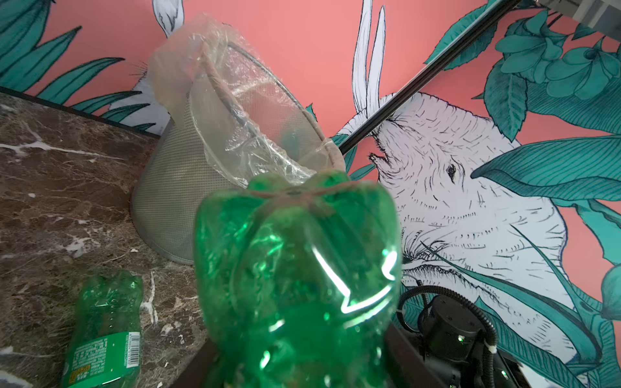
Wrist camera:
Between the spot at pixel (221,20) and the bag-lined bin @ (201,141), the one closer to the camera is the bag-lined bin @ (201,141).
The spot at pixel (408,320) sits 45.1 cm from the camera.
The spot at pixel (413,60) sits 73.4 cm from the camera.
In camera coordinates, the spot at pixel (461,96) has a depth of 73.3 cm.
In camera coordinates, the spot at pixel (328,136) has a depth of 86.1 cm.
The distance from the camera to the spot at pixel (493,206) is 64.5 cm.
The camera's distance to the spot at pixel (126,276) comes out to 26.6 cm.
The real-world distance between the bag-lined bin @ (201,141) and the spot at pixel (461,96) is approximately 84.4 cm.
